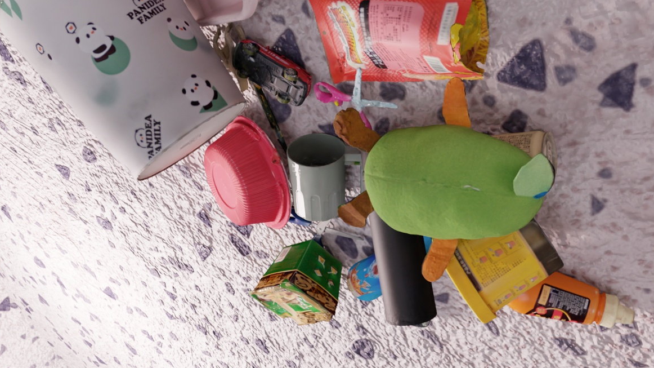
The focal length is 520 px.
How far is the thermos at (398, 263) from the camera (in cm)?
66.7
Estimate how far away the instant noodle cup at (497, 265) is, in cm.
61.9
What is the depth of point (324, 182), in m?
0.706
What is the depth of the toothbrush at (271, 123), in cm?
78.8
